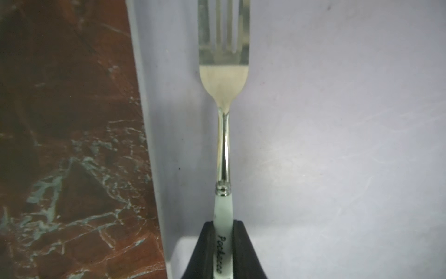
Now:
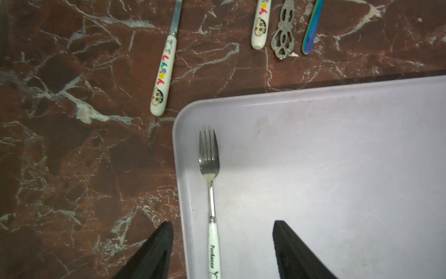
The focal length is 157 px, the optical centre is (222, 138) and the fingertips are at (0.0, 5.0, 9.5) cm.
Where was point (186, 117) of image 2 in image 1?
out of view
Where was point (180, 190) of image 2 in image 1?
[152, 127]
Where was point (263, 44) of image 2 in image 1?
out of view
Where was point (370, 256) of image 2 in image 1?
out of view
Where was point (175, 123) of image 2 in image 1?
out of view
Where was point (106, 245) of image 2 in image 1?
[22, 223]
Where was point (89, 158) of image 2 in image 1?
out of view
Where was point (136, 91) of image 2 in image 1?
out of view
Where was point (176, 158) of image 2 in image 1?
[140, 62]
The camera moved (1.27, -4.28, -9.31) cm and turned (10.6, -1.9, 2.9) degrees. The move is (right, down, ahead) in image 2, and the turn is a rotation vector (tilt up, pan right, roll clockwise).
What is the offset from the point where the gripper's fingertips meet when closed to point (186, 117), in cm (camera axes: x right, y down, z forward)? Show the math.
In image 1: out of view, so can't triangulate
Depth ≈ 17.6 cm
Right of the camera ≈ -4.1 cm
Down from the camera ≈ -2.2 cm
From the fingertips = (right, down, depth) - fingertips = (-4.1, -2.2, 17.6) - (0.0, 5.0, 9.5) = (-4.1, -7.2, 8.1) cm
Between the fingers? no
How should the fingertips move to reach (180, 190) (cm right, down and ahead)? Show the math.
In image 1: (152, 127)
Lens distortion: small, but non-square pixels can throw off triangulation
Depth ≈ 17.6 cm
Right of the camera ≈ -4.7 cm
Down from the camera ≈ 5.4 cm
From the fingertips = (right, down, depth) - fingertips = (-4.7, 5.4, 17.6) - (0.0, 5.0, 9.5) = (-4.7, 0.4, 8.1) cm
Between the fingers? no
